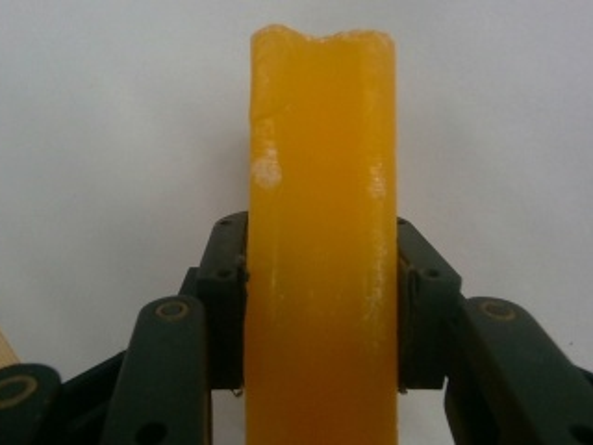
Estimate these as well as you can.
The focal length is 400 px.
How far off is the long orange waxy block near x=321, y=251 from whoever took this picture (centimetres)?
The camera is 8.1 cm from the long orange waxy block near x=321, y=251.

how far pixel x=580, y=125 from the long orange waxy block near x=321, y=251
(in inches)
approx 4.9 in

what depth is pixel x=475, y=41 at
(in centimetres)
That's 14.8 cm.

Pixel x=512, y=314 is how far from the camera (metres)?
Around 0.071 m.

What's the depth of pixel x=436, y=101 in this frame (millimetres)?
About 146 mm from the camera.

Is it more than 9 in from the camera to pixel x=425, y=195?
no

